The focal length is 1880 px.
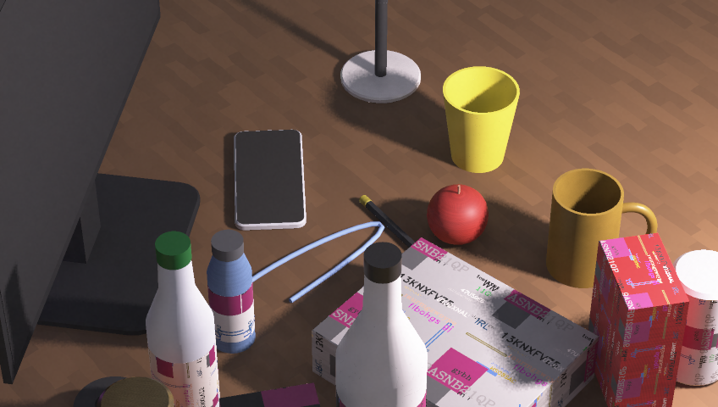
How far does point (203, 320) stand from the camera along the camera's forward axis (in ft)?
5.35

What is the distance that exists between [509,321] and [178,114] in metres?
0.51

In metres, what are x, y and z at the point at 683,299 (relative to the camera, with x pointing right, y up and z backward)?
(0.287, -0.085, -1.655)

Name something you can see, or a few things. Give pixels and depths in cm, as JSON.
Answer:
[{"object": "monitor", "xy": [57, 167], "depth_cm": 170.7}]

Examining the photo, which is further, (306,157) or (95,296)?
(306,157)

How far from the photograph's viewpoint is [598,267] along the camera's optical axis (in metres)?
1.73

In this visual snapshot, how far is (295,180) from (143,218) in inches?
6.59

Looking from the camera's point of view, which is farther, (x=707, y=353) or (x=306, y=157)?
(x=306, y=157)

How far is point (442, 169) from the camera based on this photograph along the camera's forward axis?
200.6 cm

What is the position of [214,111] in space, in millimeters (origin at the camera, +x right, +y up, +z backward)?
(-160, 102, -2078)

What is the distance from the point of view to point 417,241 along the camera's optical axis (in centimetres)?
183.9

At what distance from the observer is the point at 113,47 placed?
1.86 meters

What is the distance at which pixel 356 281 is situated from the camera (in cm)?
187.9

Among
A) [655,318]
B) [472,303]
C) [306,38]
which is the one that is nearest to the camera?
[655,318]

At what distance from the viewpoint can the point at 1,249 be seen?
5.146 feet

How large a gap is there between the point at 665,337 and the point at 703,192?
33.7 cm

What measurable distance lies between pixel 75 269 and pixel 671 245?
1.987 feet

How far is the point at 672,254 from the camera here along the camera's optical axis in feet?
6.26
